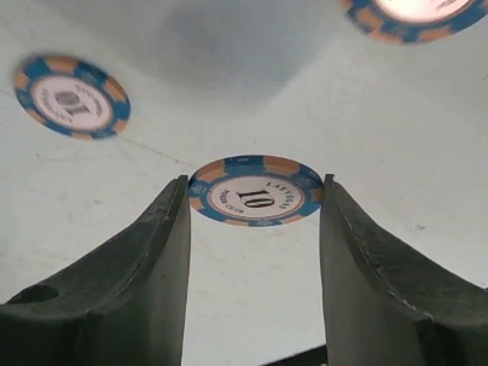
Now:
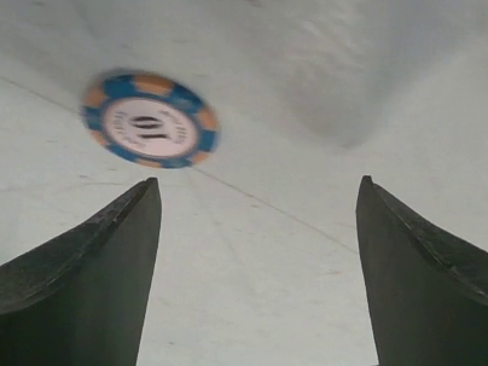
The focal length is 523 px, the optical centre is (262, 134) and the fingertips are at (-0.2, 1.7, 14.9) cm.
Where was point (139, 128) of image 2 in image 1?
[63, 103]
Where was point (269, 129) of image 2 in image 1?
[170, 96]
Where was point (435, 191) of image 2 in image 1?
[333, 144]
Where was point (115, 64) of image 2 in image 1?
[28, 49]
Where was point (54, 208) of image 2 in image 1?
[25, 188]
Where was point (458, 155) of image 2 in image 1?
[338, 106]
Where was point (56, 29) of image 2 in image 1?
out of view
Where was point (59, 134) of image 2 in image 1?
[6, 117]
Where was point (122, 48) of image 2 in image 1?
[30, 35]
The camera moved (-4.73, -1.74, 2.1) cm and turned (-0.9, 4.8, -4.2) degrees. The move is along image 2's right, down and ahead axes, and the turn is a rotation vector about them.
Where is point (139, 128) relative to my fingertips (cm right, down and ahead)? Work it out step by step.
In image 1: (63, 103)
Lens distortion: small
Corrected for the turn = (63, 103) rotated by (0.9, -4.8, 4.2) degrees = (14, 77)
Shift in x = 14 - 139 = -125 px
Pixels from centre = 14 - 262 = -248 px
Depth = (focal length * move right - pixels from centre * move ahead) / shift = (523 * (-4.73) - (-248) * 2.1) / (-125) = (-2473.79 - (-520.8)) / (-125) = -1952.99 / (-125) = 15.6 cm
Right of the camera = (x - centre x) * depth / focal length = (139 - 262) * 15.6 / 523 = -3.7 cm
Down from the camera = (y - centre y) * depth / focal length = (128 - 134) * 15.6 / 523 = -0.2 cm
Offset = (right, down, depth) - fingertips = (-3.7, -0.2, 15.6) - (-0.2, 1.7, 14.9) = (-3.5, -1.9, 0.7) cm
Is that point where the fingertips would close? no
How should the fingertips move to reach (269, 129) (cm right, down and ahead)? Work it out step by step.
In image 1: (170, 96)
Lens distortion: small
Corrected for the turn = (170, 96) rotated by (0.9, -4.8, 4.2) degrees = (127, 79)
Shift in x = 127 - 269 = -142 px
Pixels from centre = 127 - 262 = -135 px
Depth = (focal length * move right - pixels from centre * move ahead) / shift = (523 * (-4.73) - (-135) * 2.1) / (-142) = (-2473.79 - (-283.5)) / (-142) = -2190.29 / (-142) = 15.4 cm
Right of the camera = (x - centre x) * depth / focal length = (269 - 262) * 15.4 / 523 = 0.2 cm
Down from the camera = (y - centre y) * depth / focal length = (129 - 134) * 15.4 / 523 = -0.1 cm
Offset = (right, down, depth) - fingertips = (0.2, -0.1, 15.4) - (-0.2, 1.7, 14.9) = (0.4, -1.8, 0.5) cm
Is that point where the fingertips would close? no
